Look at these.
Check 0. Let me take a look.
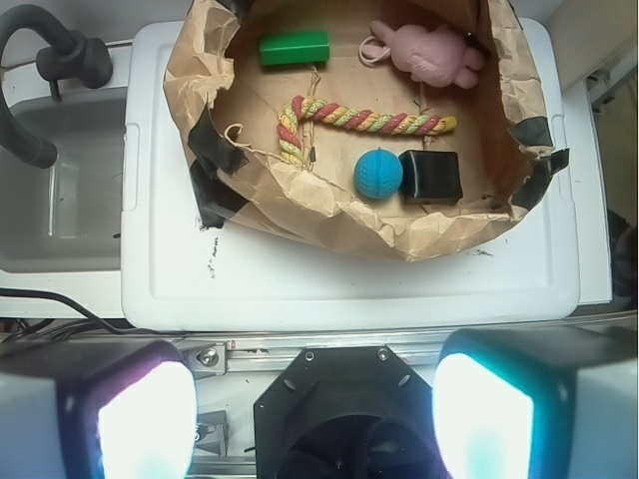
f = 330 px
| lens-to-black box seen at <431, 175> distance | 26.9 centimeters |
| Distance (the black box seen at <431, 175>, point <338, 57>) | 14.8 centimeters |
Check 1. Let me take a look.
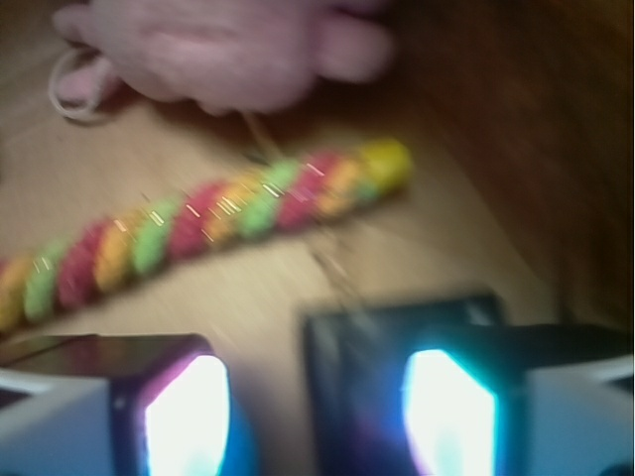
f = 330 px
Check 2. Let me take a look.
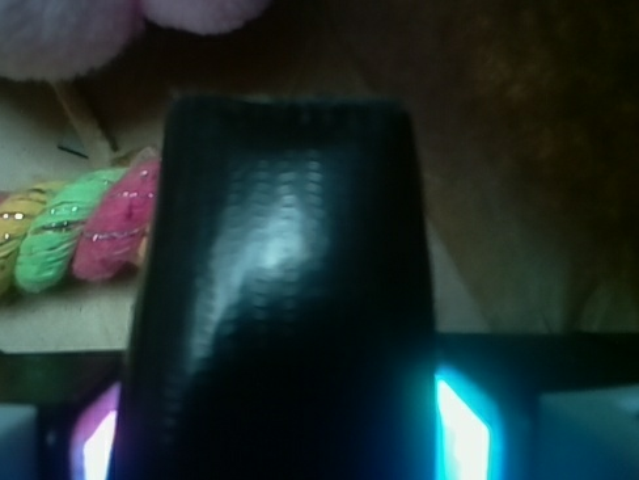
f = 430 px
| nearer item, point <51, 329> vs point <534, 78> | point <51, 329> |
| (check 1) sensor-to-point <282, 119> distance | 11.2 centimeters |
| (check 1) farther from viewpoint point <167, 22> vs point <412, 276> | point <412, 276> |
